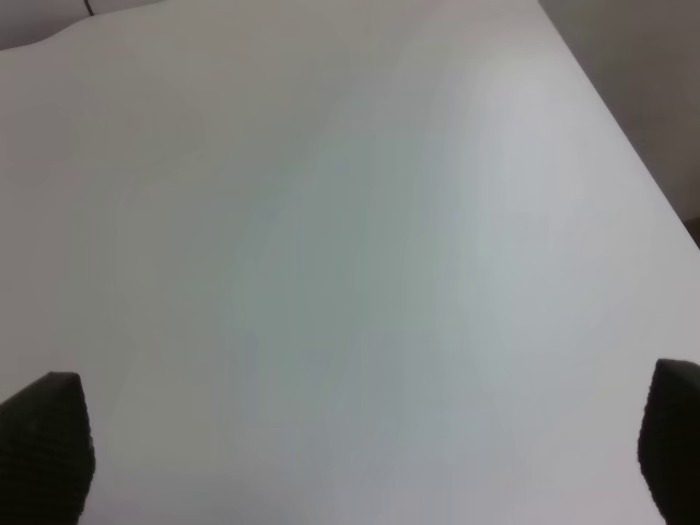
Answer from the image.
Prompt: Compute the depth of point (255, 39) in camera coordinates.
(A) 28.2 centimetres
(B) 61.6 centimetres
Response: (B)

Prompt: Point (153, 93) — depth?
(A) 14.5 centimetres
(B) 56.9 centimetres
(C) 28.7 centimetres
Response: (B)

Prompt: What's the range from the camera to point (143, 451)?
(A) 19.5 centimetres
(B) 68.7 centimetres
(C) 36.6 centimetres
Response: (C)

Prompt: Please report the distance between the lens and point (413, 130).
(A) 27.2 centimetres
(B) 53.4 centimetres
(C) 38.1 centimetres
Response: (B)

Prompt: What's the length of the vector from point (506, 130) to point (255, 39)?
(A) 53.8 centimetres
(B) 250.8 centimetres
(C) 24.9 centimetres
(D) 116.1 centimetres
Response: (C)

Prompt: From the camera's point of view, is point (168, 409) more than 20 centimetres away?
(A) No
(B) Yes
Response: (B)

